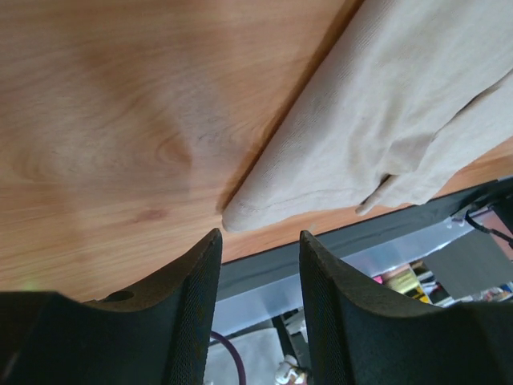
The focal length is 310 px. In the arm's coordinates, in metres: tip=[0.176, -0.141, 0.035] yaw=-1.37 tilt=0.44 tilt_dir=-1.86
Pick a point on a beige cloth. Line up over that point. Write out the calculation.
Beige cloth: at (409, 98)
Where the gripper would land: (240, 193)
Offset right in the picture ≈ 0.088 m
Offset up in the picture ≈ 0.034 m
Picture right, in the arm's axes = (cos(yaw), sin(yaw)) = (cos(-1.37), sin(-1.37)) = (0.199, -0.980)
Picture up, in the arm's axes = (-sin(yaw), cos(yaw)) = (0.980, 0.199)
Move = offset right × picture right + offset up × picture up = 0.088 × (0.199, -0.980) + 0.034 × (0.980, 0.199) = (0.051, -0.079) m
Goal = tip + move = (0.176, -0.141) + (0.051, -0.079) = (0.227, -0.220) m
Length of the move = √(0.051² + (-0.079)²) = 0.094 m
Lined up already (within 0.02 m)? 0.094 ≥ 0.02, so no
